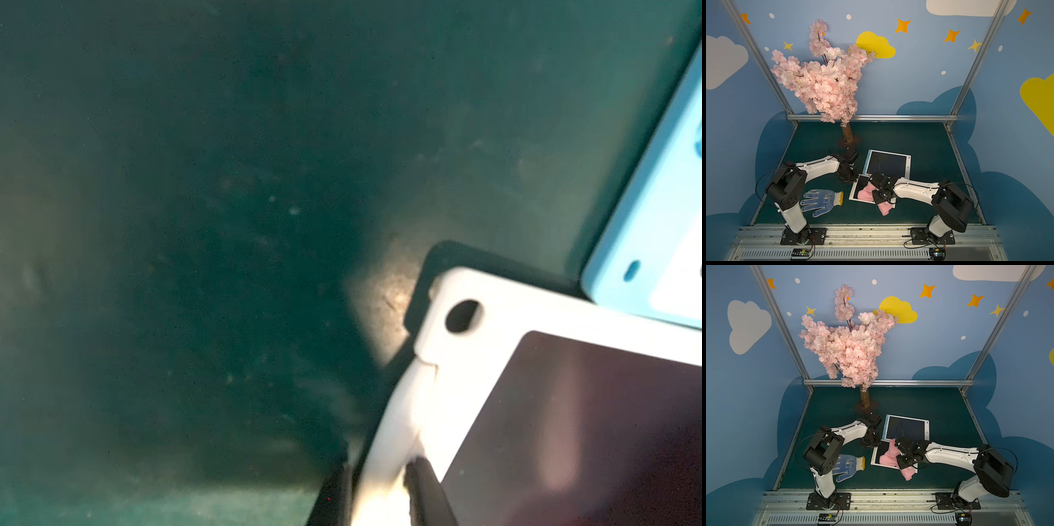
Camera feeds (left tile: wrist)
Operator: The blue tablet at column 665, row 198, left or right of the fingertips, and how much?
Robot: Right by 5.3 cm
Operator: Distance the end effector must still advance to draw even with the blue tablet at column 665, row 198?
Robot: Around 0.7 cm
